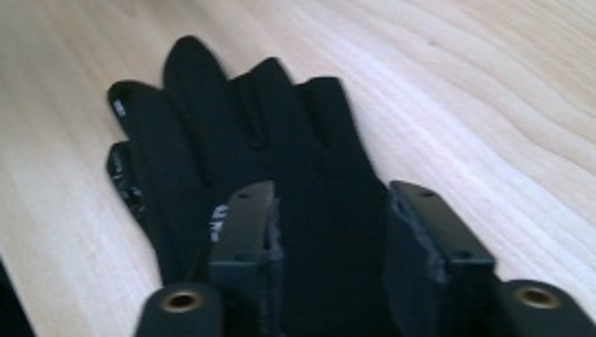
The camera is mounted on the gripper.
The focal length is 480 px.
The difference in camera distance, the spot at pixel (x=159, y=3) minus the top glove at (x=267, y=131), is six centimetres.
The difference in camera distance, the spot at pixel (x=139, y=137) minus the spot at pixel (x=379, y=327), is five centimetres.
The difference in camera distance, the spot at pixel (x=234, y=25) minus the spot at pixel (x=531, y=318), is twenty centimetres.
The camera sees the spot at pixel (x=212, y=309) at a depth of seven centimetres.
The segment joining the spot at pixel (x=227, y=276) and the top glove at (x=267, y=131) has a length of fifteen centimetres.
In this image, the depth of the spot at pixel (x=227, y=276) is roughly seven centimetres.
